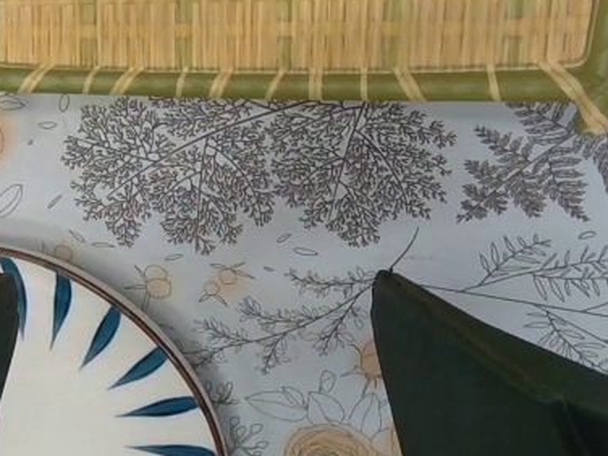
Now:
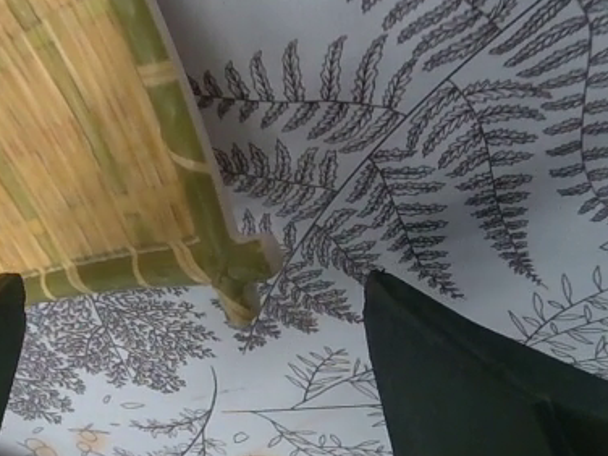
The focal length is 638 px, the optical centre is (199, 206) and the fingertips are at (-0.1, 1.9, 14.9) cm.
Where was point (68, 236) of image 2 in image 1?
[421, 45]
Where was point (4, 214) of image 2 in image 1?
[365, 9]
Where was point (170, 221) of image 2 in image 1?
[556, 46]
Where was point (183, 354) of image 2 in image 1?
[399, 208]
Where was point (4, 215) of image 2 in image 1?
[363, 10]
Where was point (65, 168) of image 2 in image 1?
out of view
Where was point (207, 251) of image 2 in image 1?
[594, 70]
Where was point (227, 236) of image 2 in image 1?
out of view
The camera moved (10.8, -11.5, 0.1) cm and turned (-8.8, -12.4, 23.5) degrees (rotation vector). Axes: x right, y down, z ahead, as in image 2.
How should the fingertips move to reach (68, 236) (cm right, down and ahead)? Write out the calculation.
Same point in image 1: (421, 45)
Lens distortion: small
With the camera's turn undone = (421, 45) rotated by (8.8, 12.4, -23.5) degrees = (486, -205)
Disparity in y = -205 - 236 = -441 px
Pixels from centre = -205 - 206 = -411 px
Depth = (focal length * move down - pixels from centre * move ahead) / disparity = (638 * (-11.5) - (-411) * 0.1) / (-441) = (-7337 - (-41.1)) / (-441) = -7295.9 / (-441) = 16.5 cm
Right of the camera = (x - centre x) * depth / focal length = (68 - 199) * 16.5 / 638 = -3.4 cm
Down from the camera = (y - centre y) * depth / focal length = (236 - 206) * 16.5 / 638 = 0.8 cm
From the fingertips = (right, down, depth) - fingertips = (-3.4, 0.8, 16.5) - (-0.1, 1.9, 14.9) = (-3.3, -1.1, 1.6) cm
Between the fingers? no
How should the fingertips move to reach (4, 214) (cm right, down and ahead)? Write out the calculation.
Same point in image 1: (365, 9)
Lens distortion: small
With the camera's turn undone = (365, 9) rotated by (8.8, 12.4, -23.5) degrees = (406, -211)
Disparity in y = -211 - 214 = -425 px
Pixels from centre = -211 - 206 = -417 px
Depth = (focal length * move down - pixels from centre * move ahead) / disparity = (638 * (-11.5) - (-417) * 0.1) / (-425) = (-7337 - (-41.7)) / (-425) = -7295.3 / (-425) = 17.2 cm
Right of the camera = (x - centre x) * depth / focal length = (4 - 199) * 17.2 / 638 = -5.3 cm
Down from the camera = (y - centre y) * depth / focal length = (214 - 206) * 17.2 / 638 = 0.2 cm
From the fingertips = (right, down, depth) - fingertips = (-5.3, 0.2, 17.2) - (-0.1, 1.9, 14.9) = (-5.2, -1.7, 2.3) cm
Between the fingers? no
